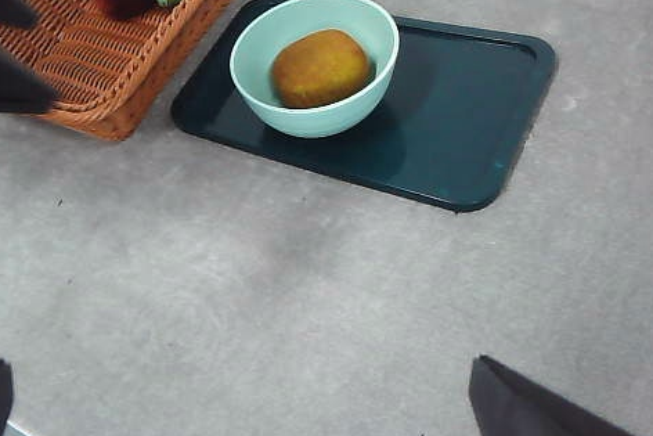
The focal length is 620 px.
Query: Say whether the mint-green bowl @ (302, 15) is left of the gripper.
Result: No
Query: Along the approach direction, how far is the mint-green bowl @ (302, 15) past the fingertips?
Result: 40.5 centimetres
